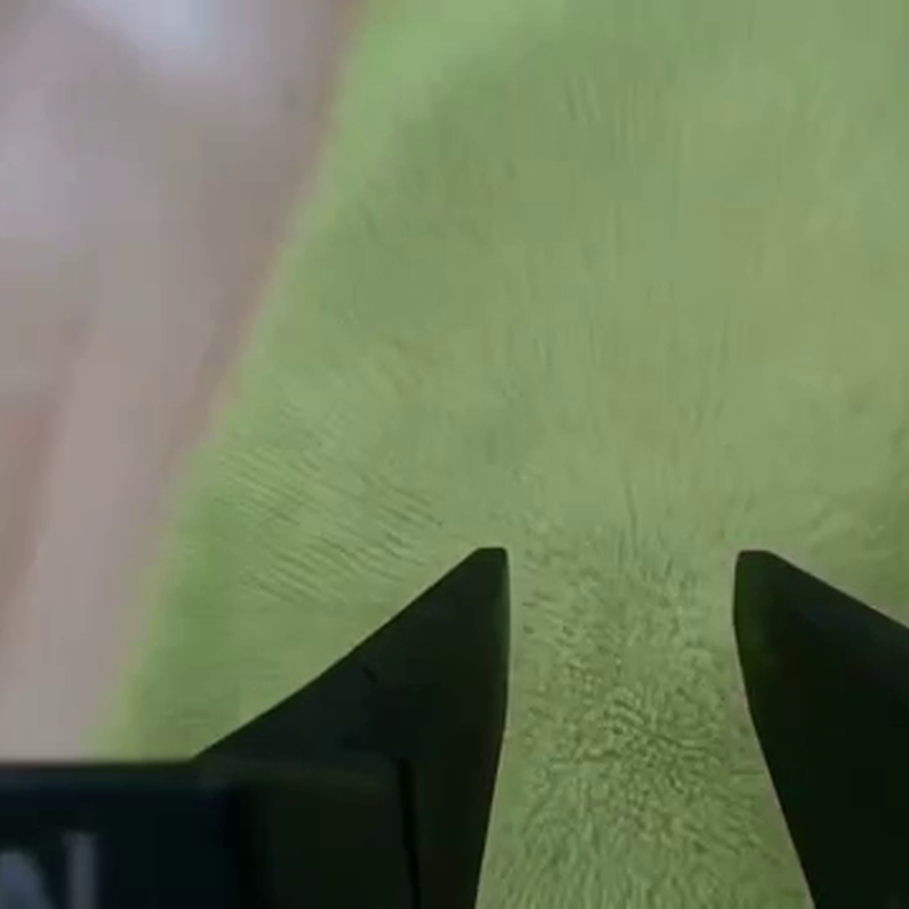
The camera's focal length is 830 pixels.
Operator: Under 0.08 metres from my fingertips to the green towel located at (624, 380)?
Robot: Yes
